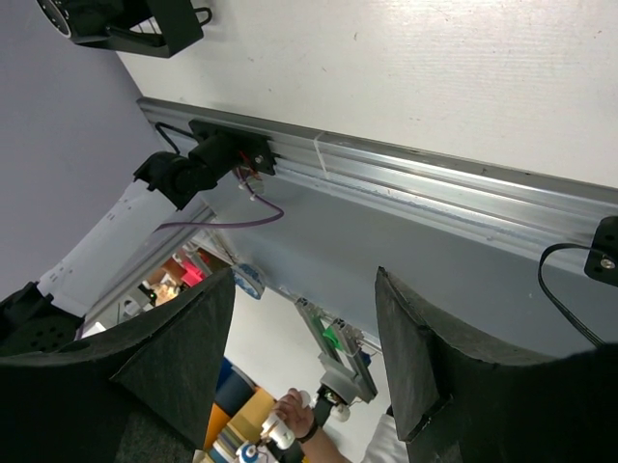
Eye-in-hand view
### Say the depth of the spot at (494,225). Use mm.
Roughly 373 millimetres.

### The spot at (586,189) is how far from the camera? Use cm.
Estimated at 29.0 centimetres.

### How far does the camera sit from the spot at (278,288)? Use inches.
Its depth is about 41.1 inches.

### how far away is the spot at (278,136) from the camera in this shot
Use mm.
518 millimetres.

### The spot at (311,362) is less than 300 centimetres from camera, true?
Yes.

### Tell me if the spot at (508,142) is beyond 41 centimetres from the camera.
No.

